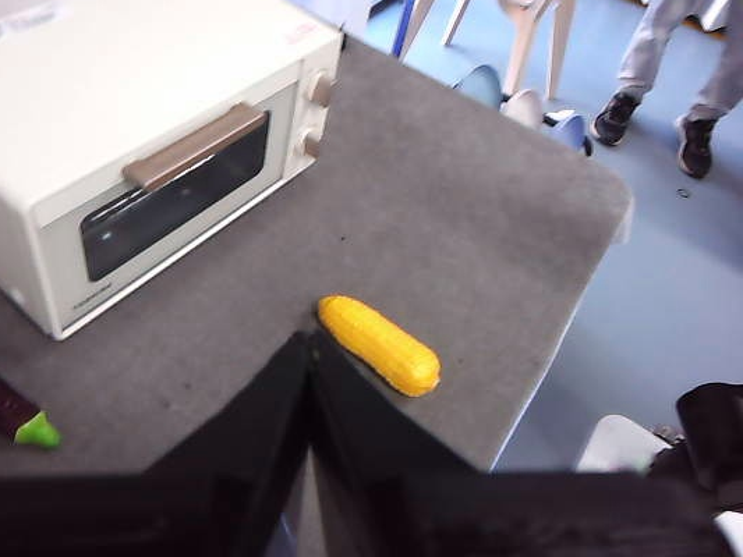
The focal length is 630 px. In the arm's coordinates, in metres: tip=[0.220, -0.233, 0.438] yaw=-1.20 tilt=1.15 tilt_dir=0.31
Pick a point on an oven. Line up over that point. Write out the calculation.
Oven: at (62, 96)
Spot straight below the gripper: below the image
Offset right in the image ≈ -0.167 m
Offset up in the image ≈ 0.356 m
Image right, in the arm's axes = (cos(yaw), sin(yaw)) = (cos(-1.20), sin(-1.20)) = (0.362, -0.932)
Image up, in the arm's axes = (-sin(yaw), cos(yaw)) = (0.932, 0.362)
Move = offset right · image right + offset up · image up = -0.167 · (0.362, -0.932) + 0.356 · (0.932, 0.362) = (0.271, 0.285) m
Target = tip + move = (0.220, -0.233) + (0.271, 0.285) = (0.491, 0.052) m
Length of the move = √(0.271² + 0.285²) = 0.393 m
Lined up to begin with (within 0.02 m)? 0.393 ≥ 0.02, so no
